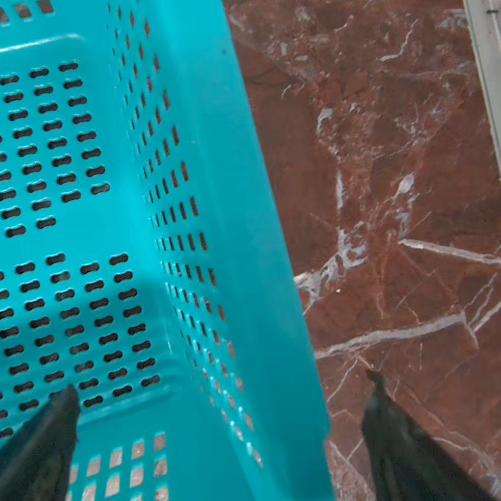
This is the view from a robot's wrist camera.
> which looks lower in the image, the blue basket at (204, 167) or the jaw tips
The jaw tips.
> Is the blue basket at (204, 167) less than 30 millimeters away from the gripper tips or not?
No.
